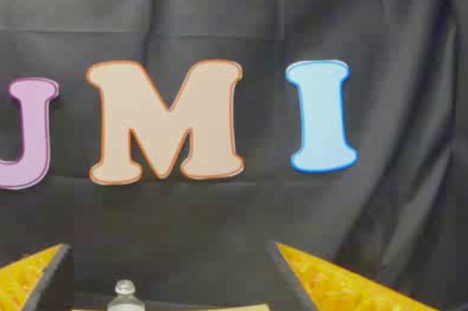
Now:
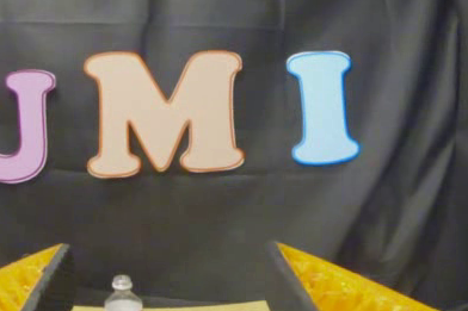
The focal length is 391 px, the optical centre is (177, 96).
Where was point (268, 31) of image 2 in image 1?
[267, 40]
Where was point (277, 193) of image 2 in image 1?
[276, 200]
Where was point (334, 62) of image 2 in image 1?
[333, 71]
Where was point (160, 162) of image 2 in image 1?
[161, 169]
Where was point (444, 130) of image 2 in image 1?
[441, 137]
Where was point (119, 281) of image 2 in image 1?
[123, 286]
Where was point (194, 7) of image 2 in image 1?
[195, 17]
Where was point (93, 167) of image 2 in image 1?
[95, 174]
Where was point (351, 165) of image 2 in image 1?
[349, 171]
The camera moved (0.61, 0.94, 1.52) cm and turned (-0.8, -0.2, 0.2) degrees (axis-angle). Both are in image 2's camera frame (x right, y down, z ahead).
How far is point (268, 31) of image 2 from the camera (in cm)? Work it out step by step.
Match in image 1: (267, 40)
Lens distortion: too large to triangulate
Depth ≈ 90.1 cm
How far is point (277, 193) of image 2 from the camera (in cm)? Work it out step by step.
Match in image 1: (276, 200)
Lens distortion: too large to triangulate
Depth ≈ 84.6 cm
